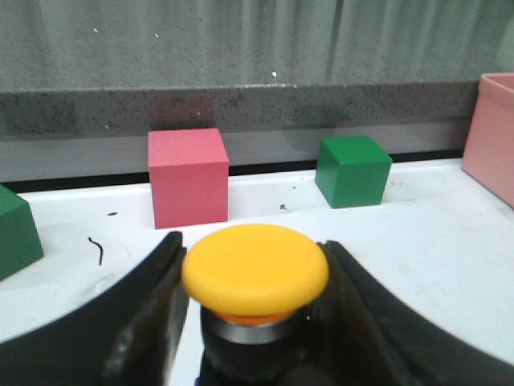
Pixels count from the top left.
Should the pink cube at x=188, y=160 go down or up in the frame in order to reach the yellow cap at x=252, y=269?
=> Down.
Does the width of the pink cube at x=188, y=160 fall short of 2.4 cm? Reply YES or NO.
=> NO.
If the gripper picked up the yellow cap at x=252, y=269, would it bring it closer to the camera or farther from the camera to place it at the pink cube at x=188, y=160?
=> Farther.
